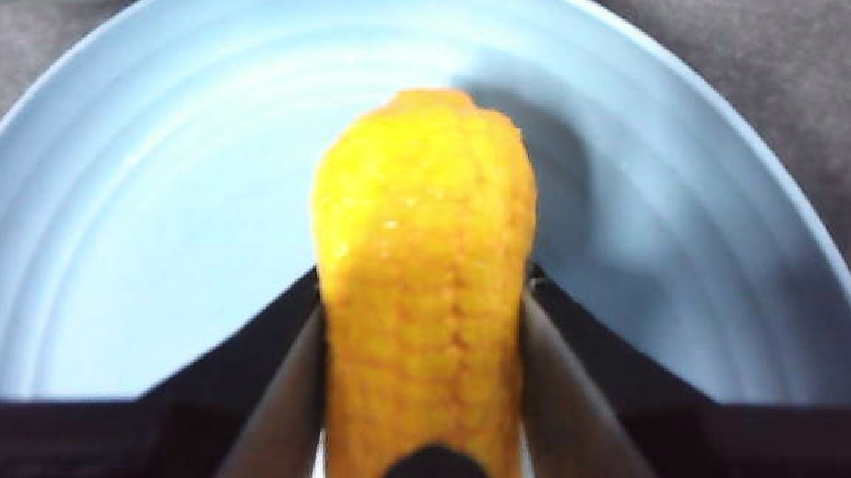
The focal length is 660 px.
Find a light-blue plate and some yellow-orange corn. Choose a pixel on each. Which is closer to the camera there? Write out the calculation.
Light-blue plate: pixel (127, 219), depth ≈ 16.4 cm
Yellow-orange corn: pixel (424, 200), depth ≈ 9.9 cm
Compare the depths: 9.9 < 16.4
Closer to the camera: yellow-orange corn
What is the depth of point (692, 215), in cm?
12.1
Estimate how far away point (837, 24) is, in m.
0.128
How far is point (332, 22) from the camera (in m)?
0.146
